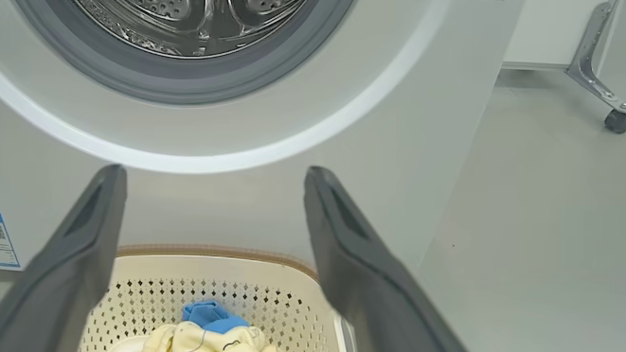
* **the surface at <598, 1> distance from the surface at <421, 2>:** 94.0 cm.
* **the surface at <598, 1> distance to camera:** 114.1 cm.
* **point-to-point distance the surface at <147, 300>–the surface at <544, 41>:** 107.2 cm.
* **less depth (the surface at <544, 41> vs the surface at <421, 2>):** The surface at <421, 2>.
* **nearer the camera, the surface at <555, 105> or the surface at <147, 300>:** The surface at <147, 300>.
